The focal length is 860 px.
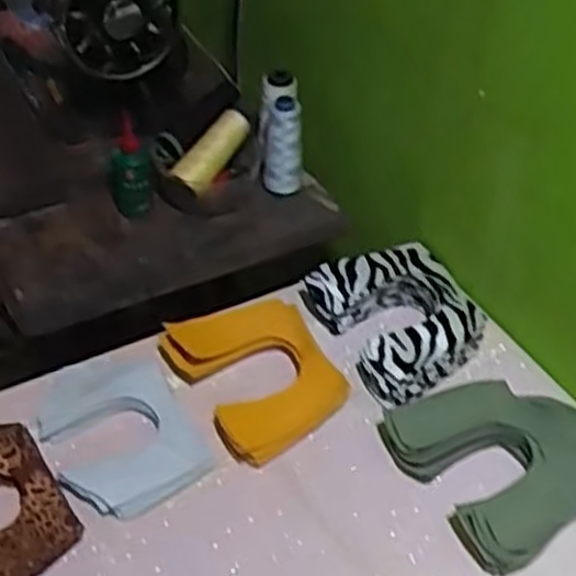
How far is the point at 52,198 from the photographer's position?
1.013 m

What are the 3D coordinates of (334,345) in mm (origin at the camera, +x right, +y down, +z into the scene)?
(47, 58, 870)

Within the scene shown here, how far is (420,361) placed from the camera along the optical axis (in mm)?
795

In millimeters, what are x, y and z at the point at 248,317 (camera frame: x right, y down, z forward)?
(-38, 30, 844)

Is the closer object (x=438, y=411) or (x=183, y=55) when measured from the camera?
(x=438, y=411)

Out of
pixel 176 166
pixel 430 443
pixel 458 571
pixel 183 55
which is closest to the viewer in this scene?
pixel 458 571

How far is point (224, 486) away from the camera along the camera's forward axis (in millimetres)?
729

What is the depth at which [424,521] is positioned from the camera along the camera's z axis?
28.02 inches

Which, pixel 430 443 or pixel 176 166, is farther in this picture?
pixel 176 166

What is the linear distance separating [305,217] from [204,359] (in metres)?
0.289

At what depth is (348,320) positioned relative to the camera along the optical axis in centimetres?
86.6

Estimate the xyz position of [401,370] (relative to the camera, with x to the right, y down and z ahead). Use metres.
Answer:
(0.104, 0.076, 0.786)

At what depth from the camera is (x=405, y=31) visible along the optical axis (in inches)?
42.81

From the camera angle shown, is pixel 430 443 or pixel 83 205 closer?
pixel 430 443

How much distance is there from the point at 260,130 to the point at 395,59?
0.195 m

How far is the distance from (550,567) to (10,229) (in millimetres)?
679

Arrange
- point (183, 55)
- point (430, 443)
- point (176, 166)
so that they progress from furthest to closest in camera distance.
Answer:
point (183, 55), point (176, 166), point (430, 443)

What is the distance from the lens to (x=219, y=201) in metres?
1.013

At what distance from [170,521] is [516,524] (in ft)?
0.942

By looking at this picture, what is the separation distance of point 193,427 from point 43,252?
1.091 ft

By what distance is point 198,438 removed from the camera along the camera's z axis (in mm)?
759

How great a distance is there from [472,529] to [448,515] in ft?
0.135

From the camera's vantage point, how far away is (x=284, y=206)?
1044mm
